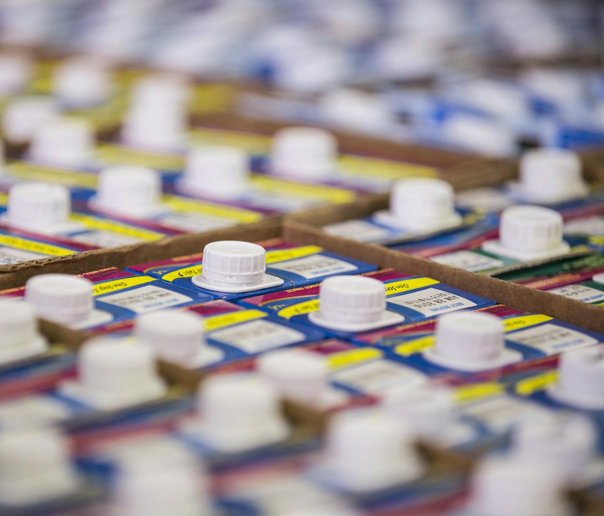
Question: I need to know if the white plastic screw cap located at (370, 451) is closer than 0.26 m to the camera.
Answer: No

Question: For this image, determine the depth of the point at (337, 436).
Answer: About 62.7 cm

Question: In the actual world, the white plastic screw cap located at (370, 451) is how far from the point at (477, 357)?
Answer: About 12.6 cm

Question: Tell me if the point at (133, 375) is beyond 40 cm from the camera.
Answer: Yes

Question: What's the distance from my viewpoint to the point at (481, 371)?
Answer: About 72.9 cm

